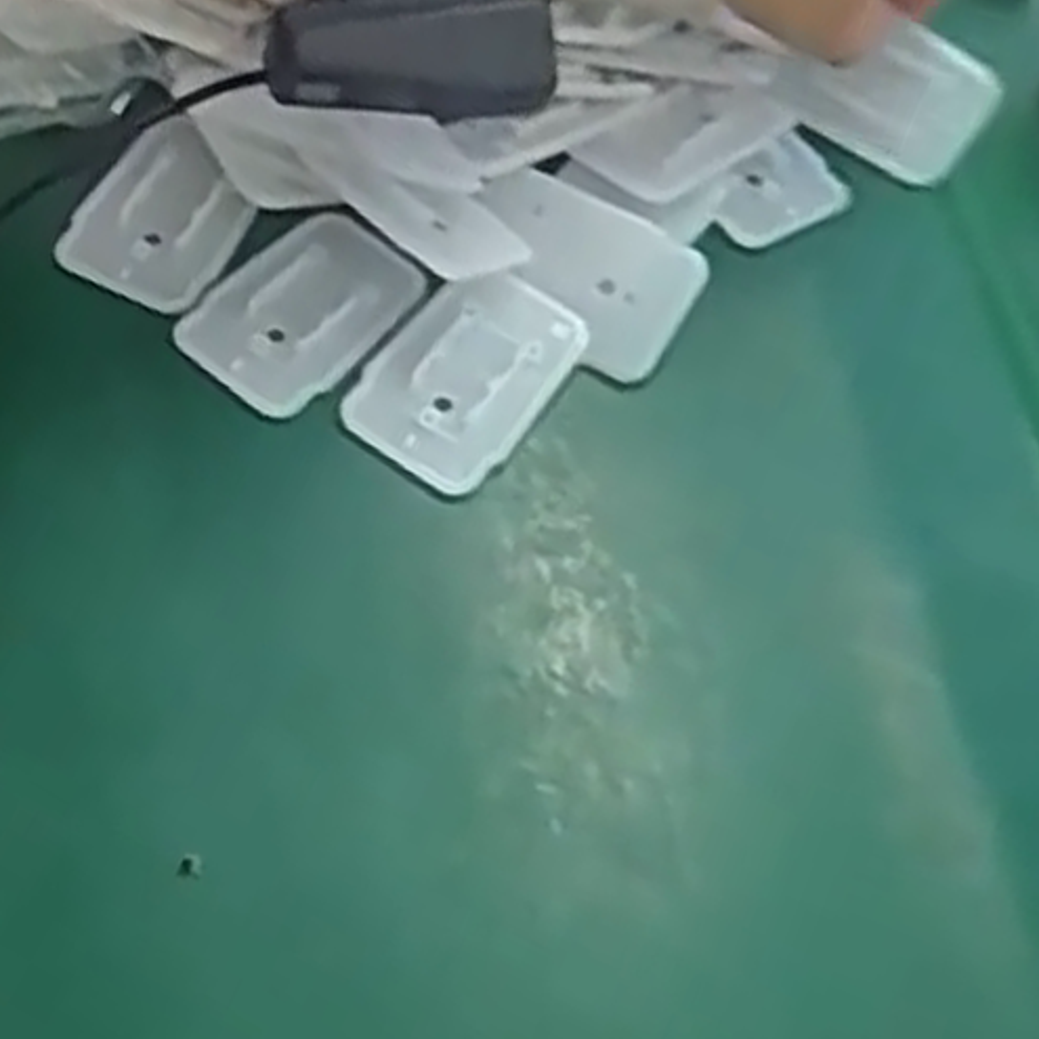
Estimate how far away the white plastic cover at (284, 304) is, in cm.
45.9
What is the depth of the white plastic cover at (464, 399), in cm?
44.9
